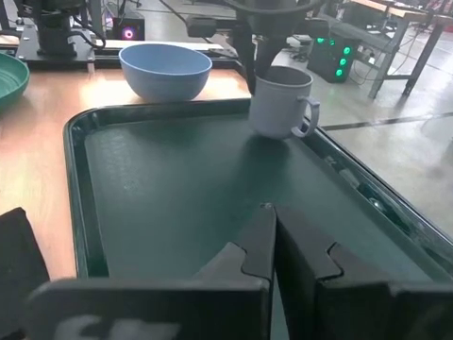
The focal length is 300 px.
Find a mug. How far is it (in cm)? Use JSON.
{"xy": [280, 99], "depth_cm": 42.2}
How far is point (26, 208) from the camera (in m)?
0.295
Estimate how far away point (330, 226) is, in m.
0.344
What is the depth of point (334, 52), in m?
3.256
